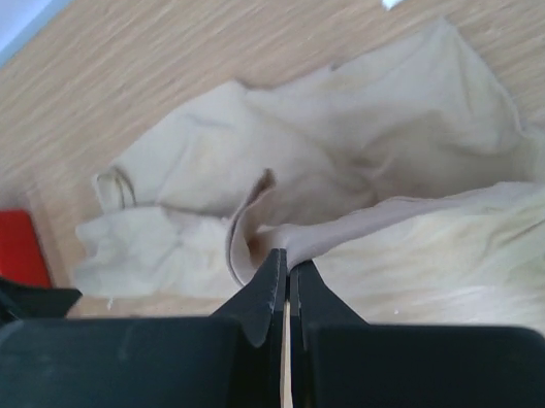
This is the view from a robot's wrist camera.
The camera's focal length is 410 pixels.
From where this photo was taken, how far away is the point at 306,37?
Looks like 426 mm.
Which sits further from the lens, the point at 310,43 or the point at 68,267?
The point at 68,267 lies farther out.
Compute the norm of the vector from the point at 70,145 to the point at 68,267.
approx 192 mm
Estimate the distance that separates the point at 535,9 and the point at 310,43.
They're about 206 mm apart.
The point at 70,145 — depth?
Close to 630 mm.
